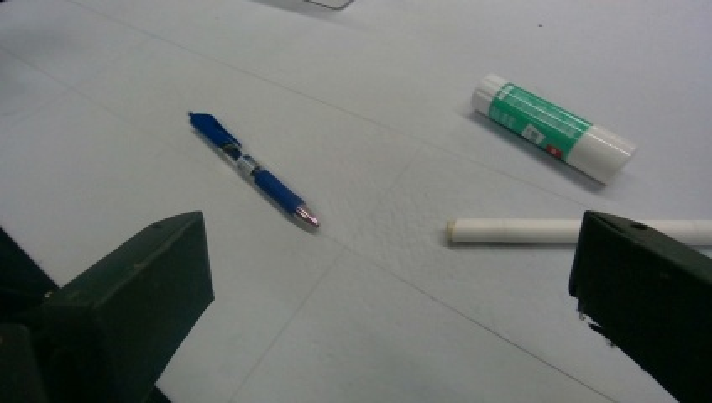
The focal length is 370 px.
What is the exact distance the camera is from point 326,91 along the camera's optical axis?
28.6 cm

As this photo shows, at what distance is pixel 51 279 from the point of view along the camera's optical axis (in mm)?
215

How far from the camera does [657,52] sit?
275 millimetres

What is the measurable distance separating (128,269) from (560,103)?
0.277 m

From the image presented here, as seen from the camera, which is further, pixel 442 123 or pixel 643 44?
pixel 643 44

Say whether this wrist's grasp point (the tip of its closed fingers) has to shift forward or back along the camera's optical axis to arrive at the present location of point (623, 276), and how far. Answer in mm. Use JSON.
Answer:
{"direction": "back", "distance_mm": 36}

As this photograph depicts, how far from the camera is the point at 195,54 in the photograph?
1.099 ft

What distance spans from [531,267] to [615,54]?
203mm

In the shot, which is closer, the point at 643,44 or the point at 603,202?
the point at 603,202

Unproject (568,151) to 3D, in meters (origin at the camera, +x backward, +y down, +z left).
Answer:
(-0.211, -0.028, -0.124)

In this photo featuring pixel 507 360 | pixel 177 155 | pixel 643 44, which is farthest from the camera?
pixel 643 44

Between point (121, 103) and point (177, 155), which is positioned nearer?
point (177, 155)

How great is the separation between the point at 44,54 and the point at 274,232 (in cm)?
33.9

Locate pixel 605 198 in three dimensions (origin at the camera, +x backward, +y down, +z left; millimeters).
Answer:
(-208, -1, -144)

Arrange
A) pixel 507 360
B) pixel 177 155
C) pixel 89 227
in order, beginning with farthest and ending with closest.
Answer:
1. pixel 177 155
2. pixel 89 227
3. pixel 507 360

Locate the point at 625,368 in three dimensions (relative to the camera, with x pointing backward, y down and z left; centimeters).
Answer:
(-16.0, 7.4, -11.9)

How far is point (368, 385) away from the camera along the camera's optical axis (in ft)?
0.546

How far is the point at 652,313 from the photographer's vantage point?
0.070 meters

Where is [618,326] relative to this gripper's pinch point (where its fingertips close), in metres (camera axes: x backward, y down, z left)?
(0.034, 0.021, -0.048)

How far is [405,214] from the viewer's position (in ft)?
0.707

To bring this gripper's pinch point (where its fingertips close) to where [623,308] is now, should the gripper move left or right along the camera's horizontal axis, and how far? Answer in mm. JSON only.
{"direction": "right", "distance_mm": 48}

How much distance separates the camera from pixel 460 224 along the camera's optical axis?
0.196m

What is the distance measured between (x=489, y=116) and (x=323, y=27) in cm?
18.6

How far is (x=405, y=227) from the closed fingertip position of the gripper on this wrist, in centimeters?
10.1

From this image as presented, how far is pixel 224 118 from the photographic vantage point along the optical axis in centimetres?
27.9

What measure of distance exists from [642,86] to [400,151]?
0.591ft

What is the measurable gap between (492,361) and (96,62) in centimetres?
41.0
